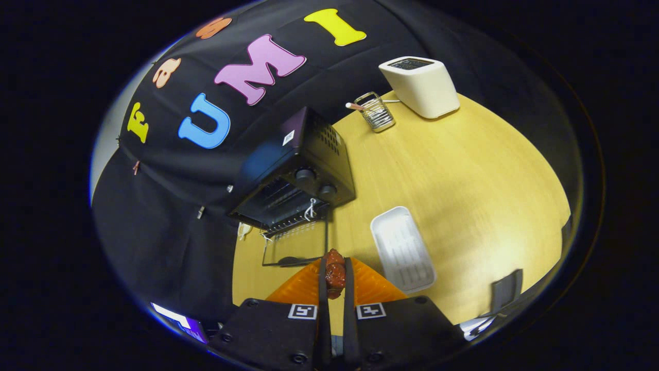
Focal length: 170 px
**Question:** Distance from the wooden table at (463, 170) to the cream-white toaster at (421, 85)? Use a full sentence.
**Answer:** As the crow flies, the cream-white toaster at (421, 85) to the wooden table at (463, 170) is 225 mm.

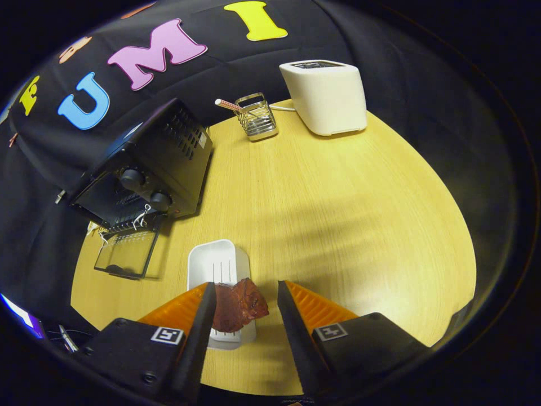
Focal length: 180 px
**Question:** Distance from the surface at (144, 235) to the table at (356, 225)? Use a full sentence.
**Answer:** As the crow flies, the table at (356, 225) to the surface at (144, 235) is 420 mm.

